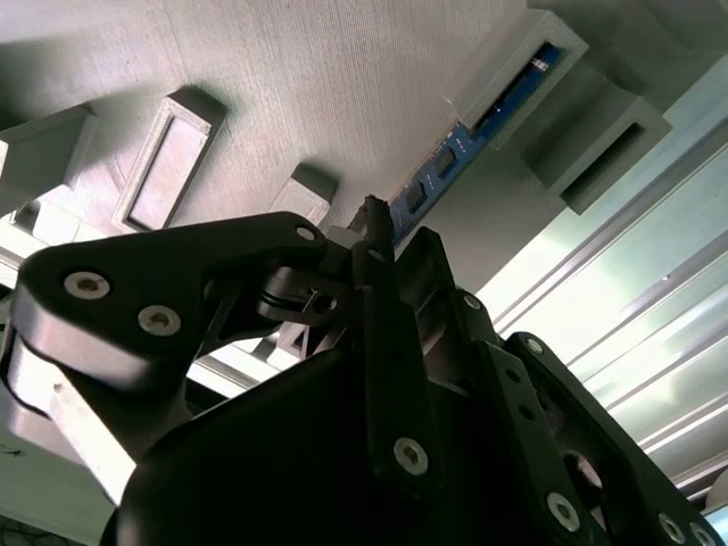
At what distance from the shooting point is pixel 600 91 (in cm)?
14.3

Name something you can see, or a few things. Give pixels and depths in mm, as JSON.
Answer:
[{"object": "ram", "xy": [455, 148], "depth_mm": 143}]

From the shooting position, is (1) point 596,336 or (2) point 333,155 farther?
(1) point 596,336

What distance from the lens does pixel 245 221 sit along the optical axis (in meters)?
0.11

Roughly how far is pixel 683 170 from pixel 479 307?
10.5 centimetres

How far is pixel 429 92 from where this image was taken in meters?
0.15

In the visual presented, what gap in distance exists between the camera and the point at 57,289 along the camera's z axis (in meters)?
0.07

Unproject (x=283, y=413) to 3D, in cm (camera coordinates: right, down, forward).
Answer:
(-1.3, 2.3, 7.2)

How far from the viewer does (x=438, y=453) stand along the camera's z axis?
7.0 cm

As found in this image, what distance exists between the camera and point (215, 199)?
0.572 ft

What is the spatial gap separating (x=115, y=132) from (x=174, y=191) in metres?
0.03

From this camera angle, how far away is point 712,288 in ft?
0.62

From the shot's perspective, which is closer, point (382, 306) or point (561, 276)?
point (382, 306)

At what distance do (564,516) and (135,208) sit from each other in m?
0.17

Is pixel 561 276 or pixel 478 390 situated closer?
pixel 478 390

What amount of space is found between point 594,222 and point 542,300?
41mm

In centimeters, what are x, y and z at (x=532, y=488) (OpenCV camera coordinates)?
(2.6, 3.4, 6.9)

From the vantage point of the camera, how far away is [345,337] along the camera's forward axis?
10.1 centimetres
